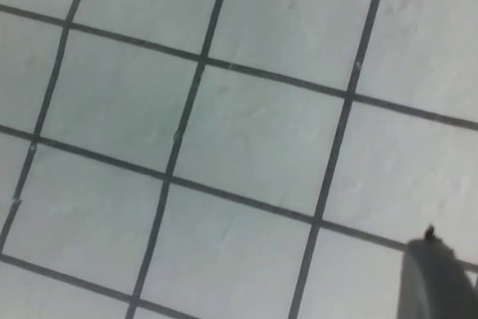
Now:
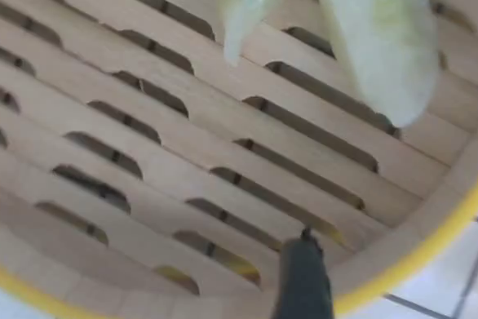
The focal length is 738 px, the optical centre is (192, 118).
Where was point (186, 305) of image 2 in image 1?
out of view
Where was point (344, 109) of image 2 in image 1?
out of view
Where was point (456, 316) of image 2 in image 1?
out of view
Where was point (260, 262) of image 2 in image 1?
out of view
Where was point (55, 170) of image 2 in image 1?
out of view
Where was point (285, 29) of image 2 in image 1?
out of view
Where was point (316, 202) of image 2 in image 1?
out of view
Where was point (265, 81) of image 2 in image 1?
out of view
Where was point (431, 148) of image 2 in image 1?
out of view
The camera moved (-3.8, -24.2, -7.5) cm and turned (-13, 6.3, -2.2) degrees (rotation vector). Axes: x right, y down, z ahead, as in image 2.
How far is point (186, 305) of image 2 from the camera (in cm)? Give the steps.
Match in image 1: out of view, so can't triangulate
Depth ≈ 25.5 cm
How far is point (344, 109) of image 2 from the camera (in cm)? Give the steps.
Match in image 1: out of view, so can't triangulate
Depth ≈ 25.5 cm
